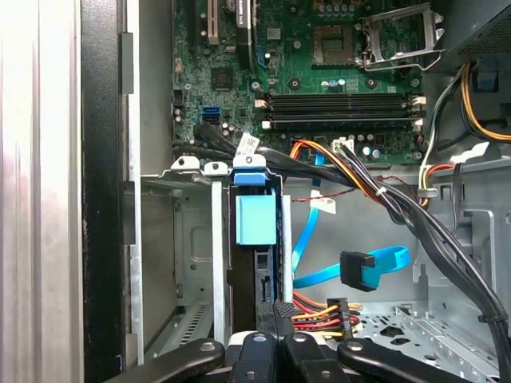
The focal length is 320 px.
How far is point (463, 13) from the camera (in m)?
0.256
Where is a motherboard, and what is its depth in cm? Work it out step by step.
Pixel: (272, 69)
Endpoints: (172, 82), (421, 82)
Size in pixels = 421 − 172 = 249 px
Actual size ≈ 24.3 cm
Depth = focal length × actual size / size in pixels = 320 × 24.3 / 249 = 31.2 cm
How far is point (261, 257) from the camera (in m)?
0.173
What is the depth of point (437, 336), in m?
0.264
